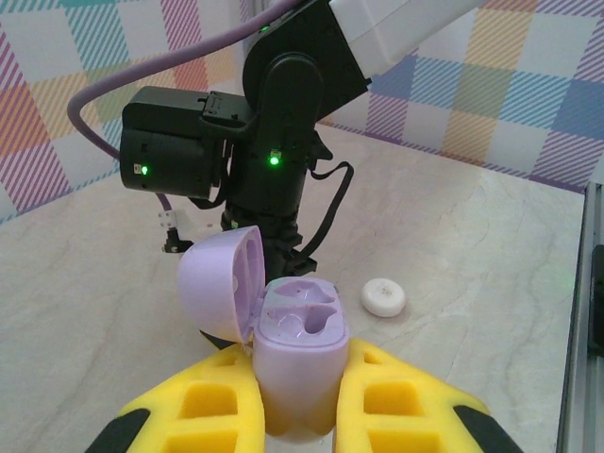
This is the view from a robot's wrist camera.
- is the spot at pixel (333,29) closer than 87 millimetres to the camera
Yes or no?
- no
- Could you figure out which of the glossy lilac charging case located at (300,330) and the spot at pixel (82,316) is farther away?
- the spot at pixel (82,316)
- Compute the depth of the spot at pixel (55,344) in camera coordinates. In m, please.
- about 0.374 metres
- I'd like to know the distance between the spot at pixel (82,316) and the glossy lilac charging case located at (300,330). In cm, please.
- about 41.2 centimetres
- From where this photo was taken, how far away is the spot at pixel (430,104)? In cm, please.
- about 75.1 centimetres
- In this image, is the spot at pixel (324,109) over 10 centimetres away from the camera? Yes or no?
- yes
